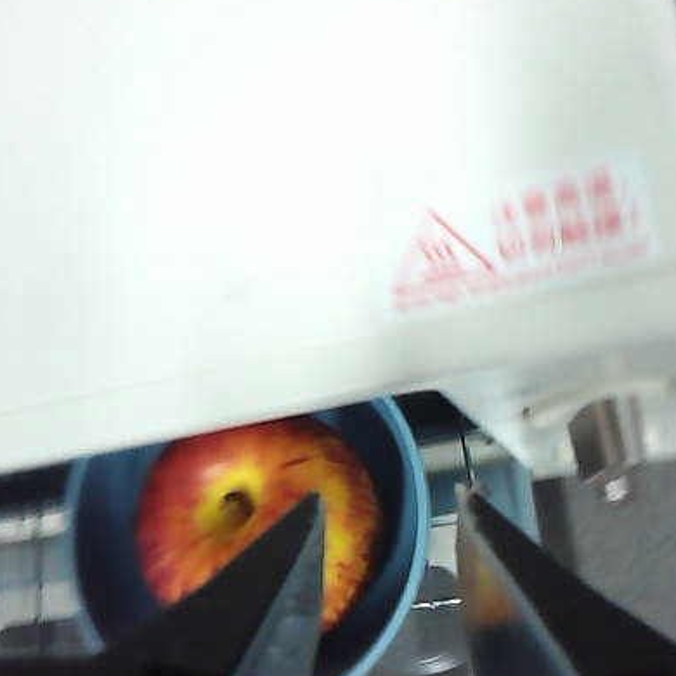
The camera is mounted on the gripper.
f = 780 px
To get to the bowl at x=401, y=458, must the apple at x=238, y=512 move right or left in the picture?
Answer:
Right
Would the fingertips overshoot the bowl at x=401, y=458 if the gripper advanced 8.4 inches? Write 1 for yes and 0 for no.
Answer:
1
